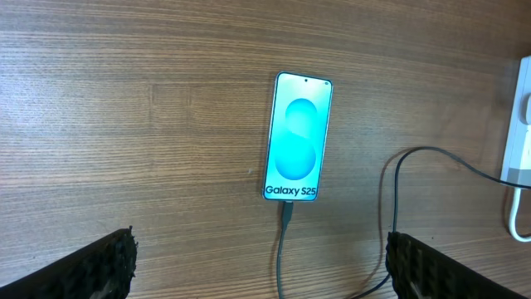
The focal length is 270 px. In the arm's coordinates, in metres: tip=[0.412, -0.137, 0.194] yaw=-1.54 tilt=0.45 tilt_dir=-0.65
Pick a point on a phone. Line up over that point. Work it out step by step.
Phone: pixel (303, 91)
Where the gripper would land: (209, 160)
Offset right in the picture ≈ 0.105 m
Offset up in the picture ≈ 0.077 m
Picture right, in the arm's axes = (cos(yaw), sin(yaw)) = (cos(-1.54), sin(-1.54)) = (0.031, -1.000)
Picture up, in the arm's axes = (-sin(yaw), cos(yaw)) = (1.000, 0.031)
Move = offset right × picture right + offset up × picture up = 0.105 × (0.031, -1.000) + 0.077 × (1.000, 0.031) = (0.080, -0.103) m
New position = tip + move = (0.412, -0.137) + (0.080, -0.103) = (0.492, -0.240) m
Distance to move = √(0.080² + (-0.103)²) = 0.130 m
Lined up before moving (within 0.02 m)? 0.130 ≥ 0.02, so no
